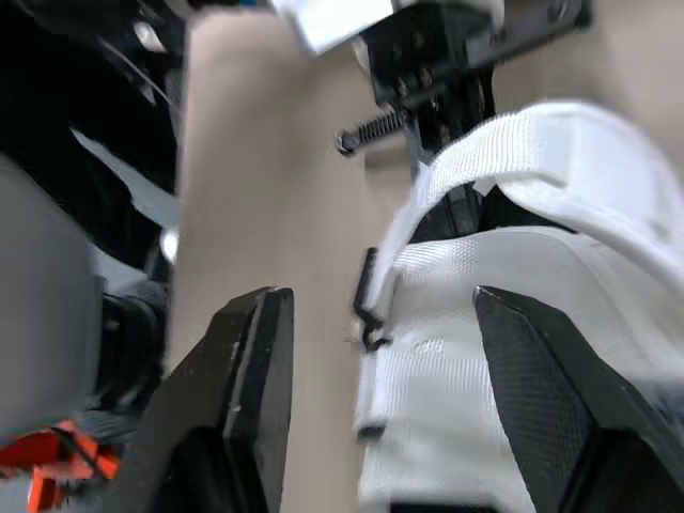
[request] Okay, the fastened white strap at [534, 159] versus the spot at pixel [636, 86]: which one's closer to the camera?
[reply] It's the fastened white strap at [534, 159].
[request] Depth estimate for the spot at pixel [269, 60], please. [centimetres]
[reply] Depth: 27.9 centimetres.
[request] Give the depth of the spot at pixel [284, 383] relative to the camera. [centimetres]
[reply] Roughly 8.0 centimetres from the viewpoint.
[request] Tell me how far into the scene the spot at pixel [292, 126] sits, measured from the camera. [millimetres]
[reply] The depth is 253 millimetres.
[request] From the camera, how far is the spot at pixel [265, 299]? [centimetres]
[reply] The depth is 8.3 centimetres.
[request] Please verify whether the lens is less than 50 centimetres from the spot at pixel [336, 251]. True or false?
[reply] true
